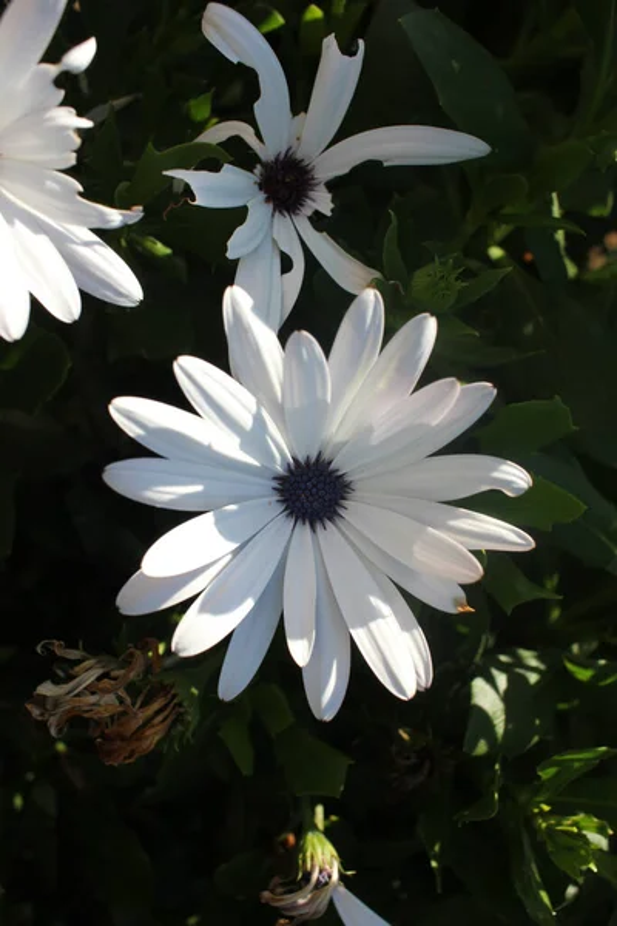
The overall length of the narrow white petal near <327, 652> works out to 3 centimetres.
A grasp on the dried bud near <108, 699> requires a jaw opening of about 2 centimetres.
From the white daisy flower near <312, 500> to the green leaf near <469, 85> it is 9 centimetres.
Width-wise, the white daisy flower near <312, 500> comes in at 7 centimetres.
